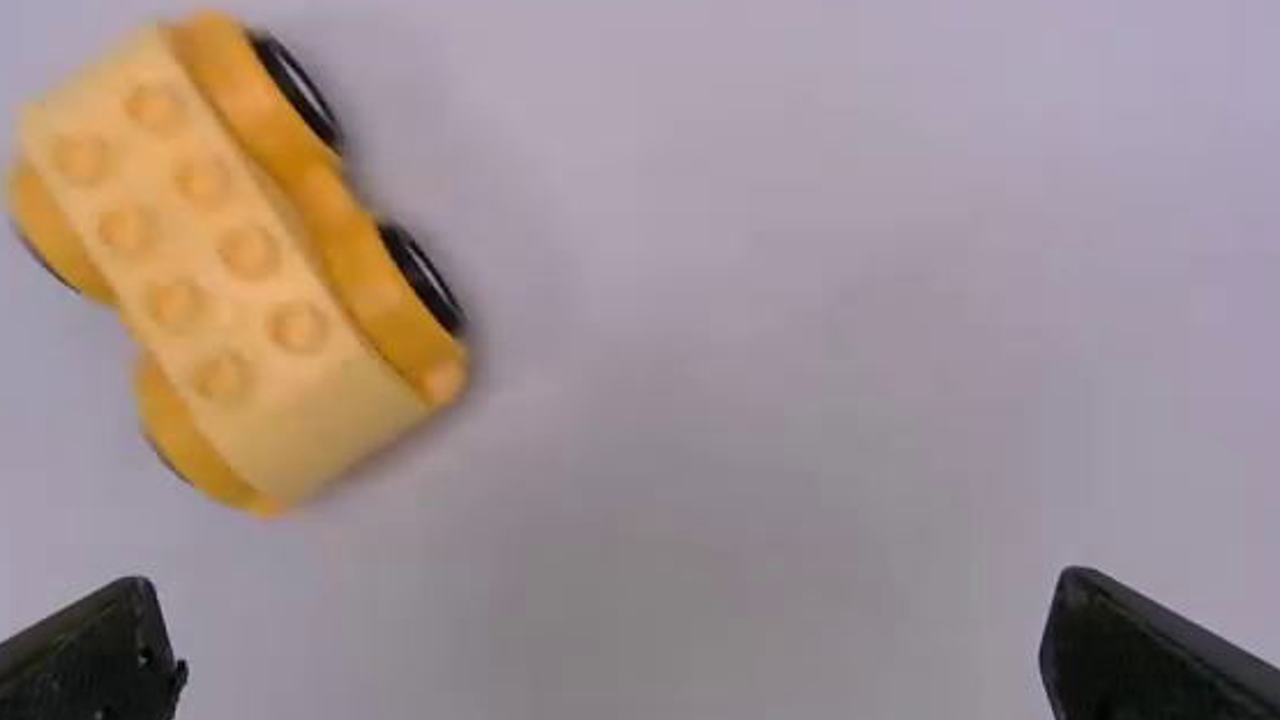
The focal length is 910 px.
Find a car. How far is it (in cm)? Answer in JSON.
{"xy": [176, 188], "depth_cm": 16.2}
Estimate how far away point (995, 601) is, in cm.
18.8
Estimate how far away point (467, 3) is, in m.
0.202
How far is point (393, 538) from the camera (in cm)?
19.2
